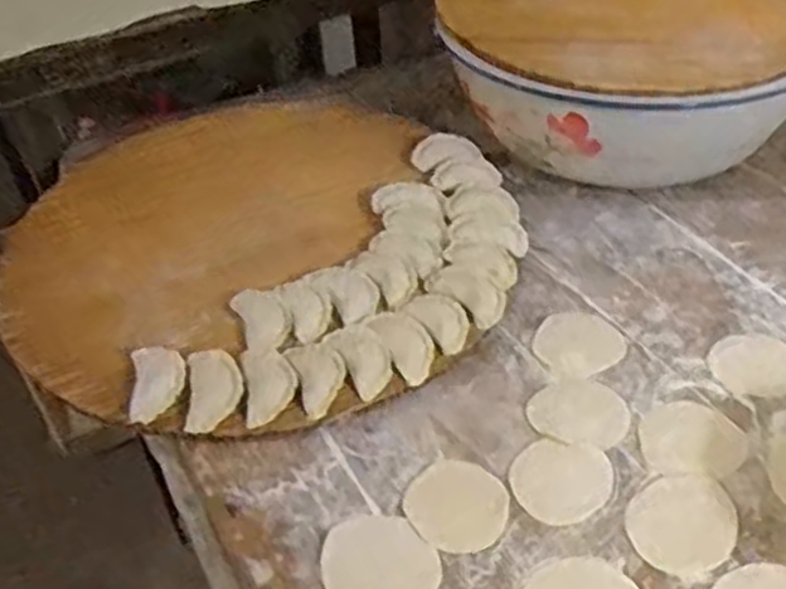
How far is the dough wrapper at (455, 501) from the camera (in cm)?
58.9
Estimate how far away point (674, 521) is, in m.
0.575
